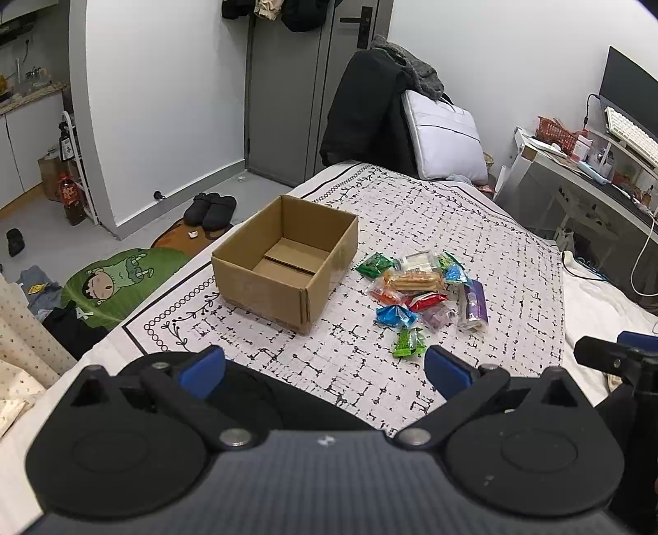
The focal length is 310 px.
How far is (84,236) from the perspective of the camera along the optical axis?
120.4cm

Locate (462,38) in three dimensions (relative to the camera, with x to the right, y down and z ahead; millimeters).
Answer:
(540, -926, 845)

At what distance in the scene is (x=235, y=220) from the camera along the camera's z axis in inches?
56.17

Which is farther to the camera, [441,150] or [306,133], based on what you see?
[306,133]

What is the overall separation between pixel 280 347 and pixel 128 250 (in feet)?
3.745

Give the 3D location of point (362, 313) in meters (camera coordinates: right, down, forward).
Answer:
(0.057, 0.062, 0.478)

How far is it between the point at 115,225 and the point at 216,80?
89.0 cm

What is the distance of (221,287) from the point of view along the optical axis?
44.1 cm

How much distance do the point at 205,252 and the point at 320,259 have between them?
216 mm

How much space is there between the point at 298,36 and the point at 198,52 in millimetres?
496

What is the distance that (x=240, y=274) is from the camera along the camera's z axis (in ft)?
1.313

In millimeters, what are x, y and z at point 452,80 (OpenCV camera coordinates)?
(512, -782, 980)

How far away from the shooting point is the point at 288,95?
1.406m

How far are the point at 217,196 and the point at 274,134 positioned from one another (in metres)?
0.490

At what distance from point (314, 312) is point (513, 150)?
43.34 inches

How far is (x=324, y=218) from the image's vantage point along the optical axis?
0.534 meters

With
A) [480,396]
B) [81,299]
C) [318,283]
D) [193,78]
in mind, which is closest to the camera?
[480,396]

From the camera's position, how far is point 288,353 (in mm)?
418

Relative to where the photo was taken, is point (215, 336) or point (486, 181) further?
point (486, 181)

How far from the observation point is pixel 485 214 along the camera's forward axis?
0.744 meters

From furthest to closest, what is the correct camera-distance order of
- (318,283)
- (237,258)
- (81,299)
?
(81,299) > (237,258) > (318,283)

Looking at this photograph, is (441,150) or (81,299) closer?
(441,150)

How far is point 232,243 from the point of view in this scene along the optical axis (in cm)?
45.3
